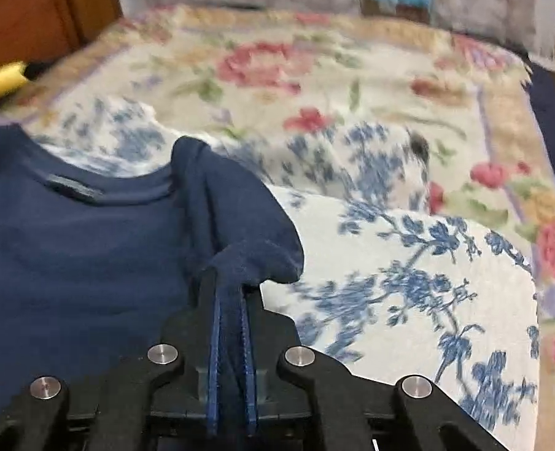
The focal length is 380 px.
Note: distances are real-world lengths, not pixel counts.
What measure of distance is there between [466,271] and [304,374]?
15.1cm

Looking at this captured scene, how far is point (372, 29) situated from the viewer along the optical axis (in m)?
1.021

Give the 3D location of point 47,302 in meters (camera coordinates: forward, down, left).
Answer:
(0.177, 0.046, 0.123)

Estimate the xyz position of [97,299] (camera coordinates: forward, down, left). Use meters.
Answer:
(0.180, 0.041, 0.092)

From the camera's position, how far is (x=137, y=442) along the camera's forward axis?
0.178 feet

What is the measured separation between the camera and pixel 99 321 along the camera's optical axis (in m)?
0.171

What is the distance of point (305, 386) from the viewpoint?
0.247ft

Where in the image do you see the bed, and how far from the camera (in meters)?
(360, 71), 0.872 meters

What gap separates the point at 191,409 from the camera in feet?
0.220

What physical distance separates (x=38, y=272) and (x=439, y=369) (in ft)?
0.726

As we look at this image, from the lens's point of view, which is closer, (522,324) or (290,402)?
(290,402)

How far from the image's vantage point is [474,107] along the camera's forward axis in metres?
0.769

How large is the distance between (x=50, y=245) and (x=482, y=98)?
3.051 ft

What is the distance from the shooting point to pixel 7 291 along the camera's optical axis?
179 millimetres

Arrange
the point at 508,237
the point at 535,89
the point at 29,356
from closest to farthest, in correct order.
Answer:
the point at 29,356 → the point at 508,237 → the point at 535,89

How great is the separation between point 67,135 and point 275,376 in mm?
695

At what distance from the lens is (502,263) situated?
0.627ft
